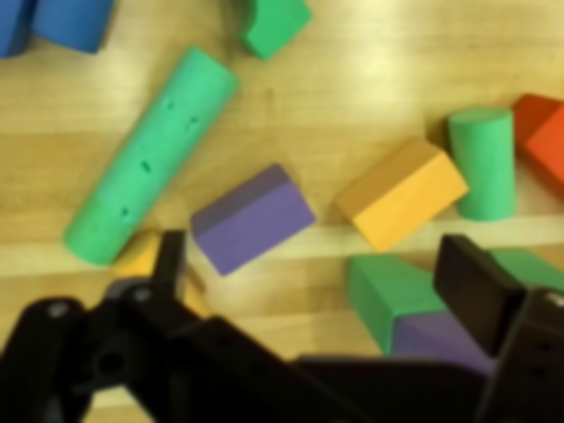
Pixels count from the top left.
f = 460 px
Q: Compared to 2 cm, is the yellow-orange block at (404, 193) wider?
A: yes
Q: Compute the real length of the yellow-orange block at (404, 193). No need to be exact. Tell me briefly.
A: 7 cm or so.
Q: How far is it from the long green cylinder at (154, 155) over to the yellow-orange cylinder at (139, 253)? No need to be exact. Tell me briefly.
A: They're about 7 cm apart.
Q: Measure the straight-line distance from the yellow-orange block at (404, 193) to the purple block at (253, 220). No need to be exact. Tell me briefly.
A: I'd say 10 cm.
